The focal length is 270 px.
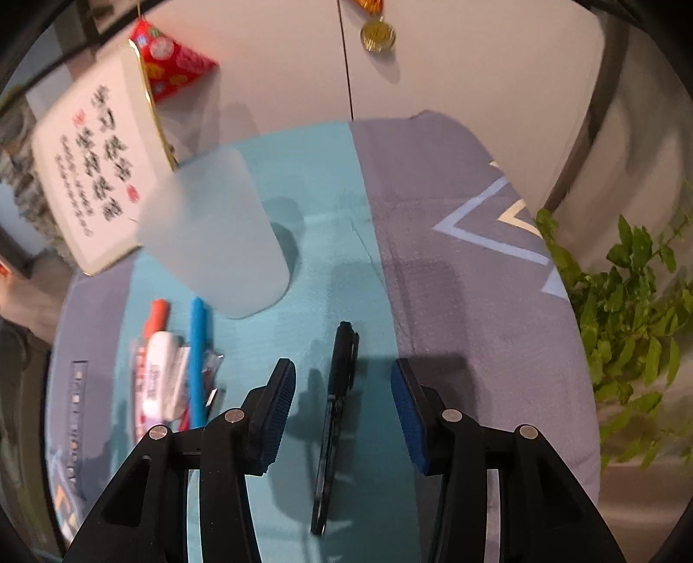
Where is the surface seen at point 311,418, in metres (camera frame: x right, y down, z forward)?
(-0.020, 0.075, 0.150)

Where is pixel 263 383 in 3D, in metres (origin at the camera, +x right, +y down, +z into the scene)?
(-0.053, 0.057, 0.163)

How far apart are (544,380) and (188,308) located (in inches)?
10.98

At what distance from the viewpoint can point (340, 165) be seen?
25.6cm

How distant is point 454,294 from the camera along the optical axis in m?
0.18

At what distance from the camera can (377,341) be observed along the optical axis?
0.17 m

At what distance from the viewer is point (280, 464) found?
137mm

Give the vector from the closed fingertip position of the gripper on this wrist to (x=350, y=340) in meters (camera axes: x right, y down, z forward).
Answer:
(0.002, -0.010, 0.030)

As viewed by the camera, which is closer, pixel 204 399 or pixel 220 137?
pixel 204 399

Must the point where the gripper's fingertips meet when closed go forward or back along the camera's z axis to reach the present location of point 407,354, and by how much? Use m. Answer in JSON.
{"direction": "forward", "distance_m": 0.034}

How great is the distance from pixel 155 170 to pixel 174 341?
180 mm

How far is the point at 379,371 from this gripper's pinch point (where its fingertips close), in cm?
3.8

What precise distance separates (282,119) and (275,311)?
455 millimetres

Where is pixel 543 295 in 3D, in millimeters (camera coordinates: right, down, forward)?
(156, 0, 167)

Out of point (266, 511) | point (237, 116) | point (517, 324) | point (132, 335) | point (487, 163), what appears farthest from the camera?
point (237, 116)

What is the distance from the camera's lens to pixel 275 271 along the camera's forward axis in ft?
0.56

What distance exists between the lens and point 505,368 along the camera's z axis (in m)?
0.15

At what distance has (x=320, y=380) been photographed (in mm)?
161

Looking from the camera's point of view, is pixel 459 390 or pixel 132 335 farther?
pixel 132 335

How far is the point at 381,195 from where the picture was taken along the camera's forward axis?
8.98 inches

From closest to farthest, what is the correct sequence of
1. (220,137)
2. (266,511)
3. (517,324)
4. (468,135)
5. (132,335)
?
(266,511)
(517,324)
(132,335)
(468,135)
(220,137)

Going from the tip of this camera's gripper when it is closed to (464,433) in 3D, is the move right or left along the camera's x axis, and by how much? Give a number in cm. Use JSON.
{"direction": "right", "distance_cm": 3.4}

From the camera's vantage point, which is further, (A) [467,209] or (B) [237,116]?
(B) [237,116]

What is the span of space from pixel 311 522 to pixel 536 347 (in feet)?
0.62

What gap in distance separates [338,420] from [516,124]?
62.3 cm

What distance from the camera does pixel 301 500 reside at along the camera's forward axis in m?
0.12

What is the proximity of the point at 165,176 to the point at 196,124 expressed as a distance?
35.1 cm
